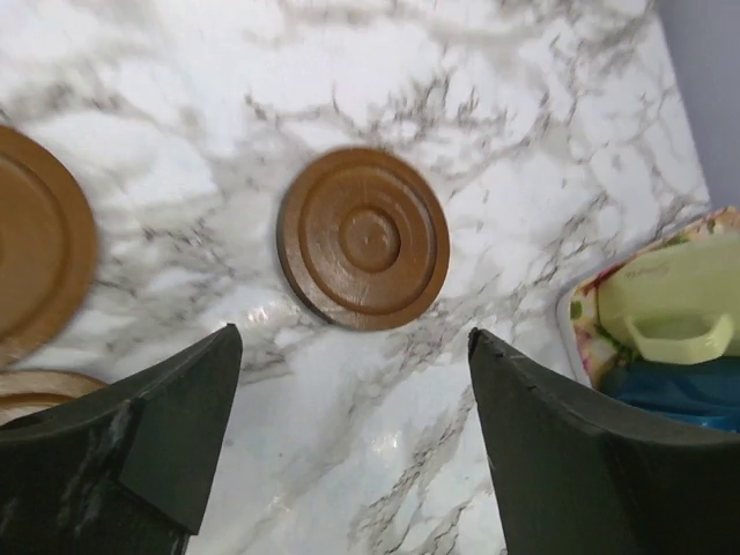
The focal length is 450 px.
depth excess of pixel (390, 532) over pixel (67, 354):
6.2 cm
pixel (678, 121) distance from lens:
46.4 cm
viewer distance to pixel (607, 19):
42.7 cm
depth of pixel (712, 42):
48.4 cm
